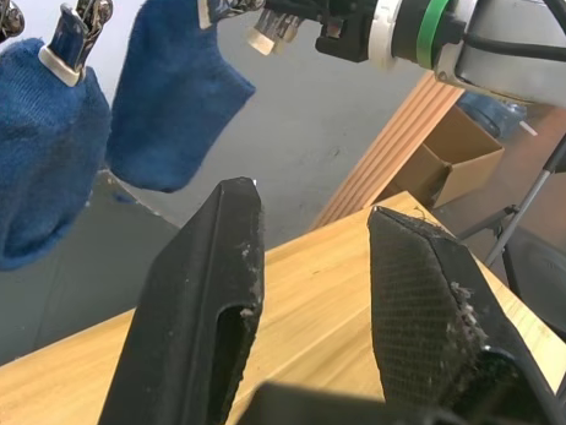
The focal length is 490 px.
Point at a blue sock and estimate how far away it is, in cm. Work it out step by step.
Pixel: (179, 93)
Edge pixels: (120, 76), (241, 107)
Apparent span = sqrt((241 - 120)^2 + (107 - 76)^2) = 125 px
Physical span: about 8.4 cm
Depth = focal length * physical span / apparent span = 490 * 8.4 / 125 = 32.9 cm
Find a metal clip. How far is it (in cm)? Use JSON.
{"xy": [79, 28], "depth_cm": 19.2}
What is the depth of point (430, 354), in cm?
6.8
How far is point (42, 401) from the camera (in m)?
0.34
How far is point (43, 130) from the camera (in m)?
0.21
